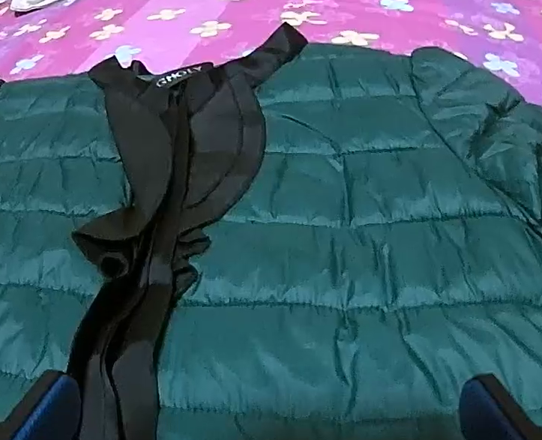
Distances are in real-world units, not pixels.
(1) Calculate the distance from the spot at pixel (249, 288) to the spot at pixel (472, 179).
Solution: Somewhere around 12.8 centimeters.
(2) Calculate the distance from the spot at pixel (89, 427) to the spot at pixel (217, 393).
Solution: Somewhere around 5.0 centimeters.
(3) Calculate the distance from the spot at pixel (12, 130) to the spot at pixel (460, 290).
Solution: Somewhere around 30.8 centimeters.
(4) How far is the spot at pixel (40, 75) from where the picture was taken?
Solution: About 41.8 centimeters.
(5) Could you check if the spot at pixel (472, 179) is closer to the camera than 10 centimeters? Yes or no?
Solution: No
